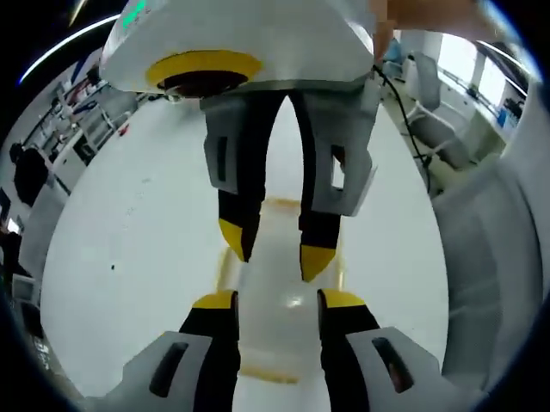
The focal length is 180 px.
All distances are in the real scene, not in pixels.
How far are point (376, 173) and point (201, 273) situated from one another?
1.118ft

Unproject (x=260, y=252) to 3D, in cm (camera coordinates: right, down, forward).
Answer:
(-2.0, 6.3, 24.2)

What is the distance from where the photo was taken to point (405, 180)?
29.0 centimetres

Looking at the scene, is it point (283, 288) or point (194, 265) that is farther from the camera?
point (194, 265)

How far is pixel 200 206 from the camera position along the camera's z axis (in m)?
0.293

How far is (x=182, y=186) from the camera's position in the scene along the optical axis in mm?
324

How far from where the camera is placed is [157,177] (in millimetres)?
350

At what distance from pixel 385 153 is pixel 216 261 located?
0.384 m

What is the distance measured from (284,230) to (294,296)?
94 mm

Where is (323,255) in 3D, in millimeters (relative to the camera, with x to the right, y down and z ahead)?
(29, 29, 104)

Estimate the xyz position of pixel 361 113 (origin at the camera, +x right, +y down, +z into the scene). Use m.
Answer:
(0.034, -0.037, 0.060)

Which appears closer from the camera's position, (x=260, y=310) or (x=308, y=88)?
(x=308, y=88)

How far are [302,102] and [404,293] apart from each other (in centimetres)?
26.3

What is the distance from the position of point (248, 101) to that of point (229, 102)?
0.011 m

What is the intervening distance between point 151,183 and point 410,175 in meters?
0.558

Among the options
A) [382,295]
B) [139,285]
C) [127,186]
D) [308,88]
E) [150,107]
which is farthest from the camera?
[150,107]

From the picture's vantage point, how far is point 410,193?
271 mm

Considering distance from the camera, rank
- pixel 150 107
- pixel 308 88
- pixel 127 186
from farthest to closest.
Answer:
pixel 150 107
pixel 127 186
pixel 308 88

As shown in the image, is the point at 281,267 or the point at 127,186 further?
the point at 127,186

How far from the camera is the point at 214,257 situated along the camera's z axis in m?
0.242

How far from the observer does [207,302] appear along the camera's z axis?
0.083 metres

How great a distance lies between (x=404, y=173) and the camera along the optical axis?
29.9cm

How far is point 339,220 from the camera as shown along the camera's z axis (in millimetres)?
93
